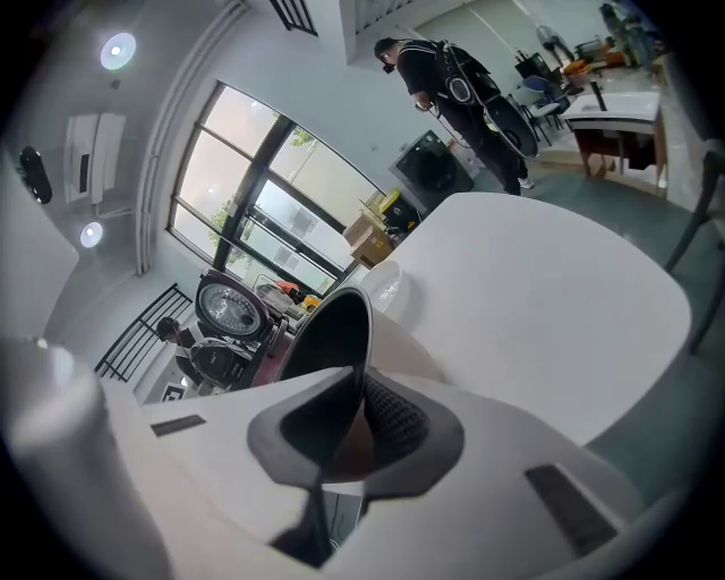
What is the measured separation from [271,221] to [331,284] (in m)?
1.782

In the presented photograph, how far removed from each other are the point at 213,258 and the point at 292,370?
181.99 inches

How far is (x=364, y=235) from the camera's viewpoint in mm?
2458

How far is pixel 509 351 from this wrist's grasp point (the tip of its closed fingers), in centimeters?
17.9

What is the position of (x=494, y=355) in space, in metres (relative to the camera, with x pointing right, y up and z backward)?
(0.154, -0.082, -0.164)

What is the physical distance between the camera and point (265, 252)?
3249 millimetres

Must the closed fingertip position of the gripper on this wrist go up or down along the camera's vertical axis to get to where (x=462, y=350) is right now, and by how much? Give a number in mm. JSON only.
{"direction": "down", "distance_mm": 34}

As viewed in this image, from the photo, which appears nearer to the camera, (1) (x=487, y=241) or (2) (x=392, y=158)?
(1) (x=487, y=241)

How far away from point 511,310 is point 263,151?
3.594 meters

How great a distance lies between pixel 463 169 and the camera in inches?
61.64

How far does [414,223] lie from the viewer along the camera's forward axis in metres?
2.385

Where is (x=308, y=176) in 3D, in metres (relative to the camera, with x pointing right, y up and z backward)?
(-0.920, 1.853, -2.532)

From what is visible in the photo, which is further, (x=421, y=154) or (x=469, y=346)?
(x=421, y=154)

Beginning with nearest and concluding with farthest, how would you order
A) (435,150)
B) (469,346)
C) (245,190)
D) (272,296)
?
(469,346), (435,150), (245,190), (272,296)

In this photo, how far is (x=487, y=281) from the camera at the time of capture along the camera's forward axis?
0.744 ft

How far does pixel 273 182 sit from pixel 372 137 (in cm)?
181.4

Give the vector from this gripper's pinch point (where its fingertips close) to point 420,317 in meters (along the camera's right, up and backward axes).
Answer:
(0.113, -0.006, -0.196)

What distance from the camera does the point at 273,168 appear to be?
7.925 ft

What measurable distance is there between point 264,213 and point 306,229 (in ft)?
2.868

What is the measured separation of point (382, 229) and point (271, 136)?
2.498 m

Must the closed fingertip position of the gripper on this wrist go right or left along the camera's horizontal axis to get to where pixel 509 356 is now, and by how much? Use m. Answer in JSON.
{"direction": "right", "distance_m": 0.170}

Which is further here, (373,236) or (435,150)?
(373,236)

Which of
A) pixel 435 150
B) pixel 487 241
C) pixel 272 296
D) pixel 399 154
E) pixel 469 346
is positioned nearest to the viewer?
pixel 469 346

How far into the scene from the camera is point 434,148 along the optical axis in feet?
4.849

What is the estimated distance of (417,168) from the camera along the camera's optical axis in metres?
1.618

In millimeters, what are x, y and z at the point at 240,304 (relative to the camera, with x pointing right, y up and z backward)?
(-401, -61, -489)

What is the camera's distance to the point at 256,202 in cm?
269.9
